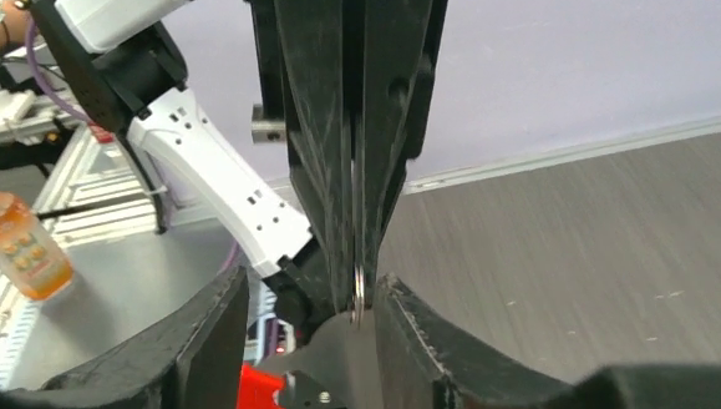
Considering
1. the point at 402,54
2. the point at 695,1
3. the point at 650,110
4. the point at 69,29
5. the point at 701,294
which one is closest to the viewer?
the point at 402,54

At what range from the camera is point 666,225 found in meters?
0.655

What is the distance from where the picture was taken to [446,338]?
9.6 cm

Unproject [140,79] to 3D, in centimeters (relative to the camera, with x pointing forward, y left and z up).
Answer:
(47.0, 19.7, 11.2)

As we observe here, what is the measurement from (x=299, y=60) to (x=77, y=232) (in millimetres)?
823

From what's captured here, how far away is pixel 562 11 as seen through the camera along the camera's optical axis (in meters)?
0.725

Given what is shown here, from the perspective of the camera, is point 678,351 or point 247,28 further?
point 247,28

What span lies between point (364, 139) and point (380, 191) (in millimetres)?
20

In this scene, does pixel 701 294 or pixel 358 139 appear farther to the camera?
pixel 701 294

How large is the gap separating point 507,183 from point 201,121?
441mm

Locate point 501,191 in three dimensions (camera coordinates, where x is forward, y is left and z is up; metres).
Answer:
(0.751, -0.190, 0.017)

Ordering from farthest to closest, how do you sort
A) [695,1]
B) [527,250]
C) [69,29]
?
1. [695,1]
2. [527,250]
3. [69,29]

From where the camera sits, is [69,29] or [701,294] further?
[701,294]

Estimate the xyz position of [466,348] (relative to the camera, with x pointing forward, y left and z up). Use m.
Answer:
(0.091, -0.018, -0.024)

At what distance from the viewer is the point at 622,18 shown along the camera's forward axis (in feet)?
2.421

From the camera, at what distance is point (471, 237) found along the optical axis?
697 millimetres

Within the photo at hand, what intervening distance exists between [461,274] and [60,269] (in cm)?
55.8

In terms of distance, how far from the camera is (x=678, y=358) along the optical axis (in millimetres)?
532

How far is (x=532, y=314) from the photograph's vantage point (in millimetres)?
596

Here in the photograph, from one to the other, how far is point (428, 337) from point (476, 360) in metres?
0.012

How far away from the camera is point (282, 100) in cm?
22.6

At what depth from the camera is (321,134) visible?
18.8cm

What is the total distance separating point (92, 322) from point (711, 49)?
0.929 meters
